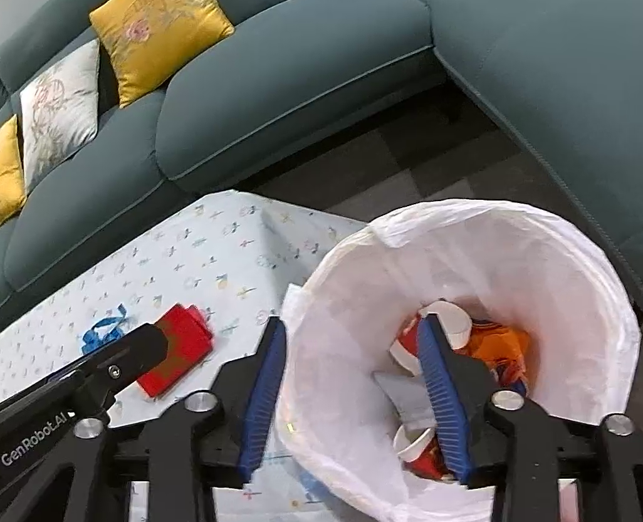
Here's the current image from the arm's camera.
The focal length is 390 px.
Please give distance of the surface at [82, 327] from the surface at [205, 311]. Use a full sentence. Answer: A string stretched from the surface at [82, 327] to the surface at [205, 311] would measure 23.9 cm.
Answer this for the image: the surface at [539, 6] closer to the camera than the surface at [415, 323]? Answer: No
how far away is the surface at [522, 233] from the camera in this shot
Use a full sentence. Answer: The camera sees the surface at [522, 233] at a depth of 27.5 cm.
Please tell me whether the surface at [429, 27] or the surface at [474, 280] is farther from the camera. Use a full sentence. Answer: Of the surface at [429, 27] and the surface at [474, 280], the camera is farther from the surface at [429, 27].
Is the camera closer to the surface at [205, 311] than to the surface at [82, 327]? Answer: Yes
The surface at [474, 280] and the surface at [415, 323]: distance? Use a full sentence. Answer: The real-world distance between the surface at [474, 280] and the surface at [415, 323] is approximately 8.2 cm.
